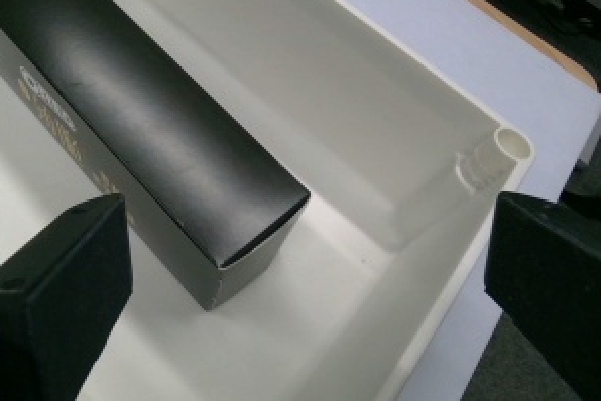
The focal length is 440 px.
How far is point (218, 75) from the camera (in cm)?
26.7
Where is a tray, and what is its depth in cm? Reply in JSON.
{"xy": [368, 73], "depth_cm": 21.1}
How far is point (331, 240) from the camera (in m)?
0.23
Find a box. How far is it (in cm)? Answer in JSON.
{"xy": [136, 123], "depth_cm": 16.8}
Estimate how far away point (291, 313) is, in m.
0.20
